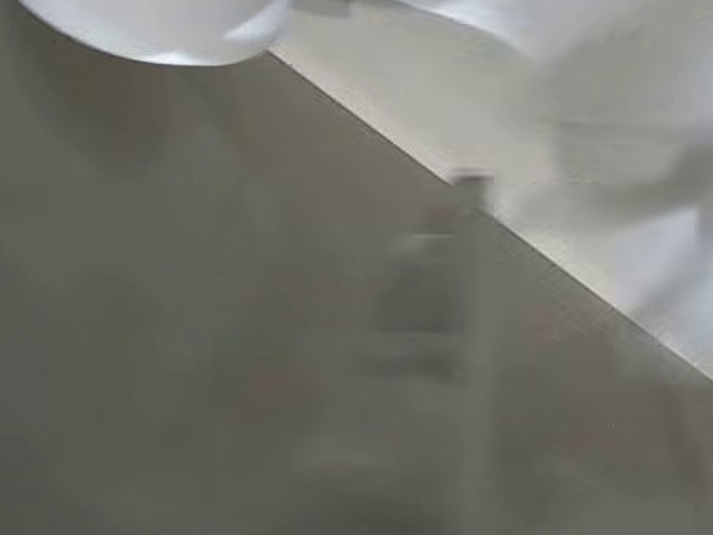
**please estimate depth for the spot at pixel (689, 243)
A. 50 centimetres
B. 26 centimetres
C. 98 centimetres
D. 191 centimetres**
B. 26 centimetres

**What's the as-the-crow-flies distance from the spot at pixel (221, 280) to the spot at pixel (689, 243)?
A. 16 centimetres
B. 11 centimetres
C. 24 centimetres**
A. 16 centimetres

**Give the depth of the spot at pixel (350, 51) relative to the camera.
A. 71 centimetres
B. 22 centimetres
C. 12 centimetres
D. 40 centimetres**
B. 22 centimetres

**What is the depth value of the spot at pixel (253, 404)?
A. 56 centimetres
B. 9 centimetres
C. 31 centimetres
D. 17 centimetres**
D. 17 centimetres

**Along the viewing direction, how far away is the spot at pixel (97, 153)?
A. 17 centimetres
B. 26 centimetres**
A. 17 centimetres

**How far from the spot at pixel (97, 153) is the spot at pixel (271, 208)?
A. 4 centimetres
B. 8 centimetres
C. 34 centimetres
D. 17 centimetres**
A. 4 centimetres

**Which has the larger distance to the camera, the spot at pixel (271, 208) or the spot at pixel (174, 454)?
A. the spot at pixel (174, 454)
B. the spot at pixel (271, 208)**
B. the spot at pixel (271, 208)

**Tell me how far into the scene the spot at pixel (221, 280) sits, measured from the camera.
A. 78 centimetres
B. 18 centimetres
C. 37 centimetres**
B. 18 centimetres

